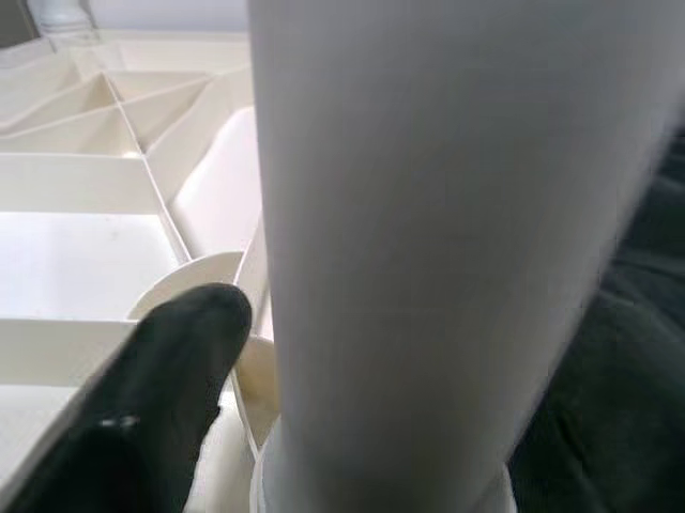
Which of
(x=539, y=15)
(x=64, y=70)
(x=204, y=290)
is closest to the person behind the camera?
(x=539, y=15)

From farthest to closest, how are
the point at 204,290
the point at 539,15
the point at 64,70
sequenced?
1. the point at 64,70
2. the point at 204,290
3. the point at 539,15

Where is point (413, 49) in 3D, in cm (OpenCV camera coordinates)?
(0.5, -1.3, 2.9)

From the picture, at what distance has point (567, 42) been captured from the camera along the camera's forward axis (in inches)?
1.02

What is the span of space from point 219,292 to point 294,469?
3.3 centimetres

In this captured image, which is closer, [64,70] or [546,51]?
[546,51]

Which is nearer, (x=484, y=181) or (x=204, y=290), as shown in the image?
(x=484, y=181)

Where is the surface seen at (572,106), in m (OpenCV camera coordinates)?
(0.015, -0.009, 0.028)

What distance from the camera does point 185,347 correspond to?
0.204 ft

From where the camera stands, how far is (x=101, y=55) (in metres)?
0.443

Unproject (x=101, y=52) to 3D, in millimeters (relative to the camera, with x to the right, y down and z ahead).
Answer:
(-246, -202, 442)

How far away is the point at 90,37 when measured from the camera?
1.431 feet

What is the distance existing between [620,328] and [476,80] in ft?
0.199

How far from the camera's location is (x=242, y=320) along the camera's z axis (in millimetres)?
80

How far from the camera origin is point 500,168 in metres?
0.031

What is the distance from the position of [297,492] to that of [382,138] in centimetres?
6.1

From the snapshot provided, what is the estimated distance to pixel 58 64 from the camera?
0.434 m

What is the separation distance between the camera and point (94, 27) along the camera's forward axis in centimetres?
43.3

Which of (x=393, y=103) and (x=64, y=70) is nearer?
(x=393, y=103)

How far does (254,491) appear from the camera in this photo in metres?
0.077
